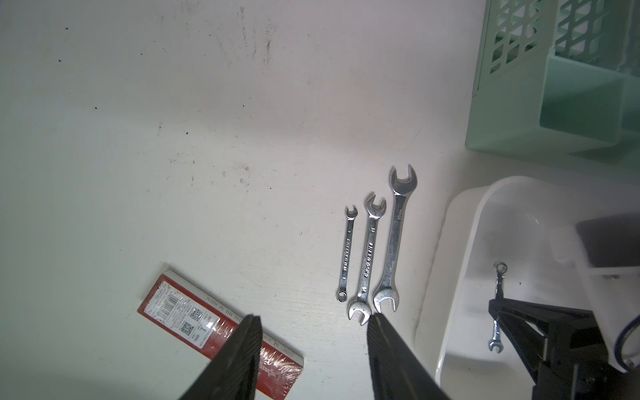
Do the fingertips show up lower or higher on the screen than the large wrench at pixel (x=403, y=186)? lower
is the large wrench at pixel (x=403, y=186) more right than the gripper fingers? yes
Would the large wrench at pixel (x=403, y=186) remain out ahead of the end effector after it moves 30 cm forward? no
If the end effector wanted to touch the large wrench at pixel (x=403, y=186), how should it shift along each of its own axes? right: 11.0 cm, down: 3.0 cm and forward: 19.8 cm
